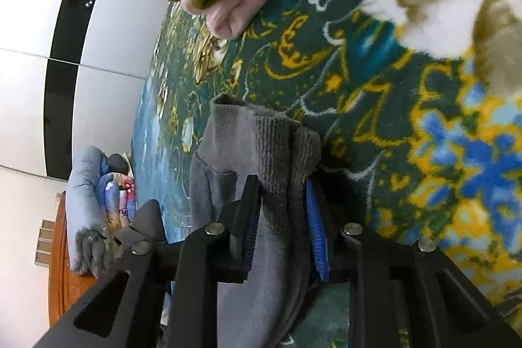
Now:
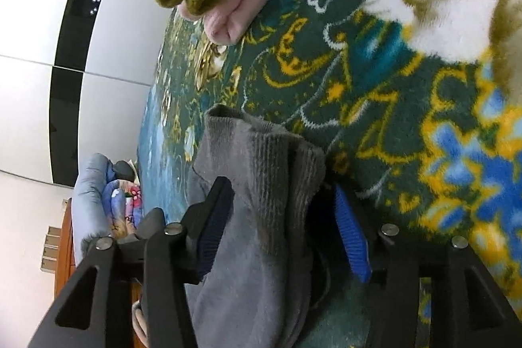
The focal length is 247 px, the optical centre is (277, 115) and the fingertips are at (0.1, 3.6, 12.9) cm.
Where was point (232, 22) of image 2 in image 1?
[234, 17]
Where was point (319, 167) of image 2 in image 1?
[315, 149]
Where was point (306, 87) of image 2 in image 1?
[306, 79]
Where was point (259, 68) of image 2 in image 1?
[260, 62]
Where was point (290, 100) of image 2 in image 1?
[290, 91]
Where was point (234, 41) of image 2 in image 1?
[235, 36]
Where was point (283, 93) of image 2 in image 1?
[284, 85]
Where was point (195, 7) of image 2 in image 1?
[200, 2]
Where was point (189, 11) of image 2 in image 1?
[193, 6]
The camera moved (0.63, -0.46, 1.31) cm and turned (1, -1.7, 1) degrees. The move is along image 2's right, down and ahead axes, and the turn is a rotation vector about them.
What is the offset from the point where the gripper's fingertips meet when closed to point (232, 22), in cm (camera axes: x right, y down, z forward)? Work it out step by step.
In image 1: (234, 17)
Lens distortion: small
Without the rotation = (234, 17) rotated by (-1, 1.7, -1) degrees = (240, 23)
Shift in x = 240 - 232 = 8 px, too small to triangulate
Depth by eye: about 25.9 cm
Right of the camera: about -5.1 cm
Down from the camera: about -10.5 cm
From the fingertips = (right, down, depth) - fingertips = (-5.1, -10.5, 25.9) - (0.1, 3.6, 12.9) = (-5.2, -14.1, 13.0) cm
Between the fingers? no
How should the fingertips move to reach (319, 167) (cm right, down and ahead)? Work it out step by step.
In image 1: (315, 149)
Lens distortion: small
Without the rotation = (315, 149) rotated by (-1, 1.7, -1) degrees = (323, 153)
Shift in y = 153 - 167 = -14 px
Pixels from centre = 153 - 115 = 38 px
Depth = (focal length * move down - pixels from centre * move ahead) / shift = (247 * (-0.46) - 38 * 1.31) / (-14) = (-113.62 - 49.78) / (-14) = -163.4 / (-14) = 11.7 cm
Right of the camera = (x - centre x) * depth / focal length = (319 - 277) * 11.7 / 247 = 2.0 cm
Down from the camera = (y - centre y) * depth / focal length = (167 - 115) * 11.7 / 247 = 2.5 cm
From the fingertips = (right, down, depth) - fingertips = (2.0, 2.5, 11.7) - (0.1, 3.6, 12.9) = (1.9, -1.1, -1.2) cm
Between the fingers? maybe
